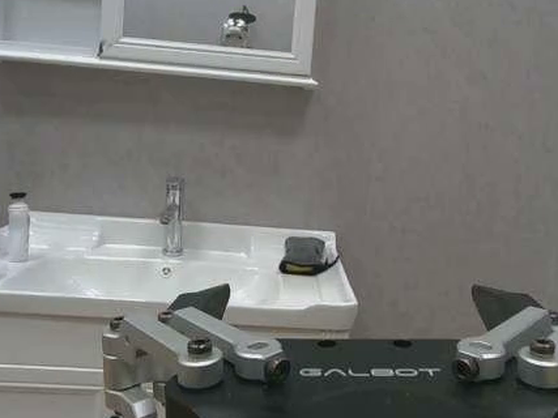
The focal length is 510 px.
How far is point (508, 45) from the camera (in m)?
1.27
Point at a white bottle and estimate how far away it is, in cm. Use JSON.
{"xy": [17, 209], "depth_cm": 104.8}
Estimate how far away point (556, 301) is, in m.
1.33
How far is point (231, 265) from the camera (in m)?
1.21
